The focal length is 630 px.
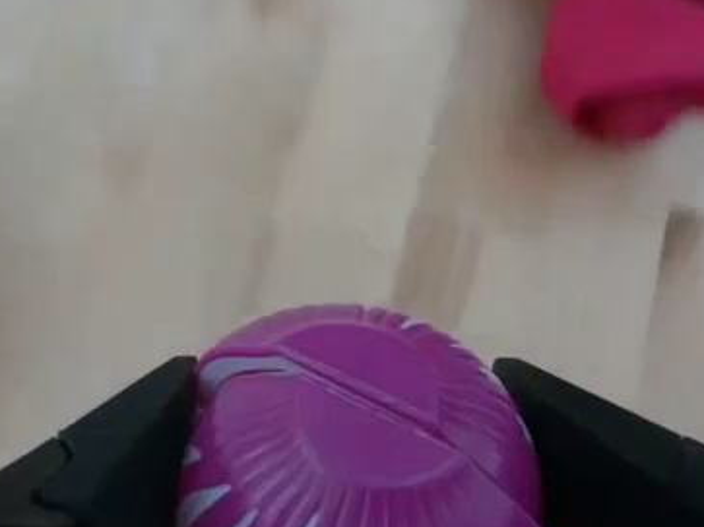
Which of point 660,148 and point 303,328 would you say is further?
point 660,148

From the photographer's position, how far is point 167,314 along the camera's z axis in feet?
0.65

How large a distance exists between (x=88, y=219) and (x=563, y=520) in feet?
0.55

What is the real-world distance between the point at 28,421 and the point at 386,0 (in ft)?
0.63

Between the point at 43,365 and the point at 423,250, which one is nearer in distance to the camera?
the point at 43,365

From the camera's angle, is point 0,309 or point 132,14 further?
point 132,14

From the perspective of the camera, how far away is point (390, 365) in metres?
0.09

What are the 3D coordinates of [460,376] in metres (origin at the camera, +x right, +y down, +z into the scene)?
(0.015, 0.016, 0.089)

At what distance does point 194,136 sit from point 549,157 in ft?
0.42

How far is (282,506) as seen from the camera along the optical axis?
7.1 cm

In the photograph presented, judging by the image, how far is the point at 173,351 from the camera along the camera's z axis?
0.20 m

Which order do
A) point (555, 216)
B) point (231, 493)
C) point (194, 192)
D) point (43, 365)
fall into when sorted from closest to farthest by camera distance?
1. point (231, 493)
2. point (43, 365)
3. point (194, 192)
4. point (555, 216)

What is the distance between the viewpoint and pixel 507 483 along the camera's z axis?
0.08 metres

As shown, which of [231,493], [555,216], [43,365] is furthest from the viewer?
[555,216]

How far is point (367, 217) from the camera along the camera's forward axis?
0.712 feet

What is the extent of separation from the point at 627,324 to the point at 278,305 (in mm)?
122

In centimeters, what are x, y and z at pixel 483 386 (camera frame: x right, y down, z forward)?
(1.8, 1.7, 8.9)

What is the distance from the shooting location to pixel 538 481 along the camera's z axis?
89 millimetres

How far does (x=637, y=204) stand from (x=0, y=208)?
0.725 ft

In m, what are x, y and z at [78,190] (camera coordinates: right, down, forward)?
(-0.090, -0.024, 0.200)

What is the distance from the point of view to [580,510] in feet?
0.27

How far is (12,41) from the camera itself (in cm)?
20.6

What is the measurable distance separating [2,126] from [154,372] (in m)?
0.15
